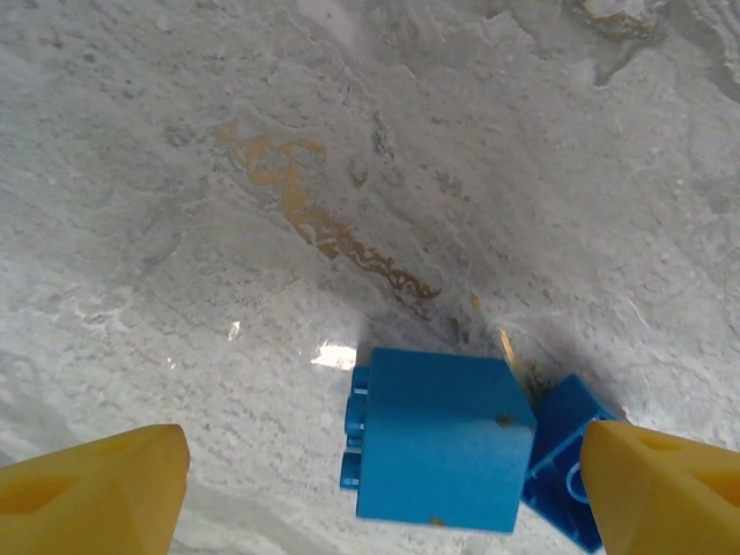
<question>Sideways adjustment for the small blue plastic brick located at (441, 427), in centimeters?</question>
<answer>Right: 1.3 cm</answer>
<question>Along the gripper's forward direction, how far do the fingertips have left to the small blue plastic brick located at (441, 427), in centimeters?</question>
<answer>0.8 cm</answer>
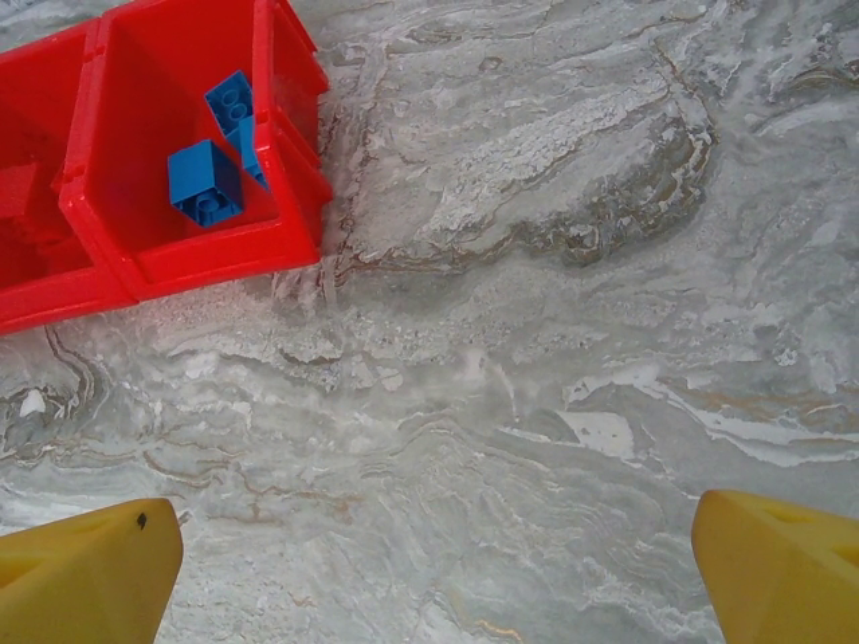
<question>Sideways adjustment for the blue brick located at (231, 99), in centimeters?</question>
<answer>Left: 13.3 cm</answer>
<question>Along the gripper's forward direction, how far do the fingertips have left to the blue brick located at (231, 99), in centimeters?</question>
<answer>30.9 cm</answer>
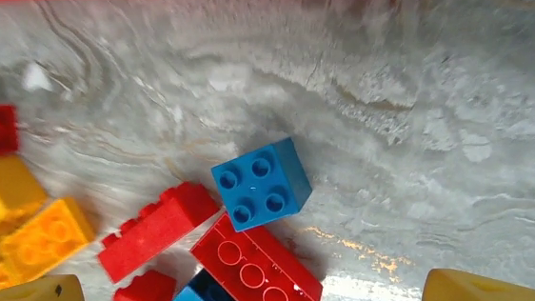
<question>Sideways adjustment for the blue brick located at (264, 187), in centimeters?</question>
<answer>Right: 0.5 cm</answer>
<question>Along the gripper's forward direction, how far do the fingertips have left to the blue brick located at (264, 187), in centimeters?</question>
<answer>7.1 cm</answer>
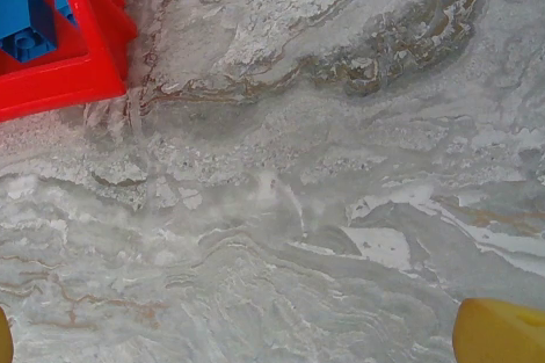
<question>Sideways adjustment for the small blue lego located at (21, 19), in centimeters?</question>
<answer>Left: 14.0 cm</answer>
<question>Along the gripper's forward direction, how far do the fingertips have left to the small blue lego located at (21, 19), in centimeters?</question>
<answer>24.5 cm</answer>
